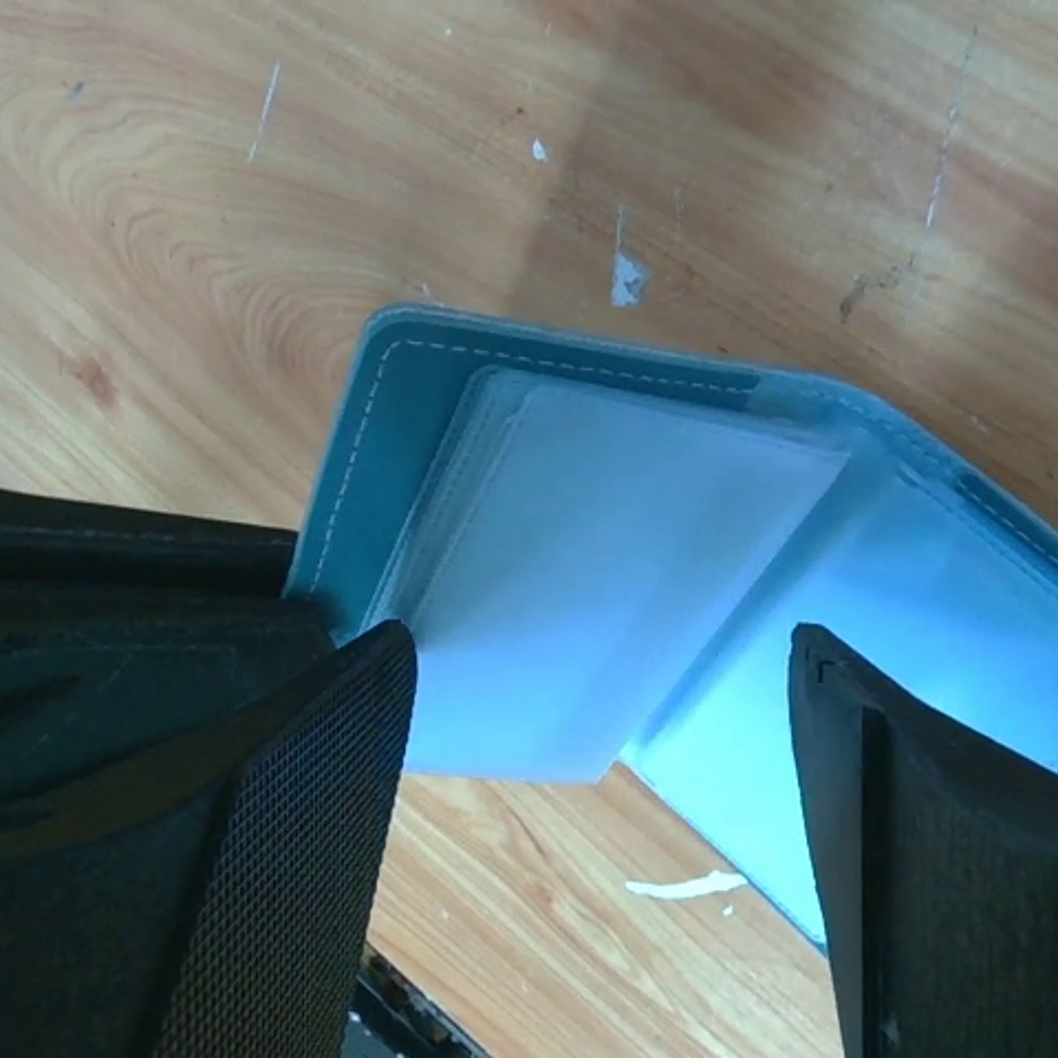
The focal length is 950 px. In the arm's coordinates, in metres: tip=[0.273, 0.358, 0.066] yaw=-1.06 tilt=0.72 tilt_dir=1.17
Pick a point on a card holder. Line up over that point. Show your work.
Card holder: pixel (605, 505)
Spot straight below the gripper: (629, 627)
Gap right in the image: about 0.003 m
Gap up in the image: about 0.025 m
Image right, in the arm's axes = (cos(yaw), sin(yaw)) = (cos(-1.06), sin(-1.06)) = (0.489, -0.872)
Image up, in the arm's axes = (-sin(yaw), cos(yaw)) = (0.872, 0.489)
Move = gap right * image right + gap up * image up = 0.003 * (0.489, -0.872) + 0.025 * (0.872, 0.489) = (0.023, 0.010) m
New position = tip + move = (0.273, 0.358) + (0.023, 0.010) = (0.296, 0.368) m
Distance to move = sqrt(0.023^2 + 0.010^2) = 0.025 m
Lined up already (within 0.02 m)? 0.025 >= 0.02, so no
